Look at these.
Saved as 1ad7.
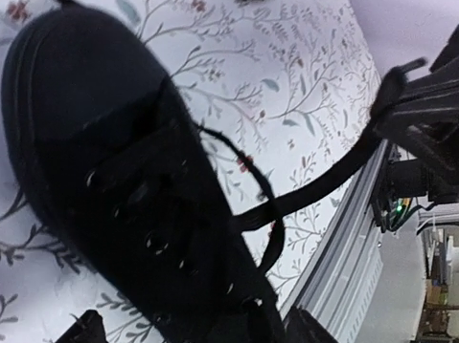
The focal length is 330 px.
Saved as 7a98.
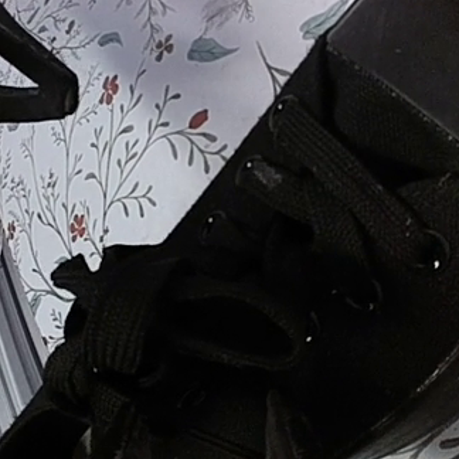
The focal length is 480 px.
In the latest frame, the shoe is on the right.
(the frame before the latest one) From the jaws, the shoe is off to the left as seen in the photo.
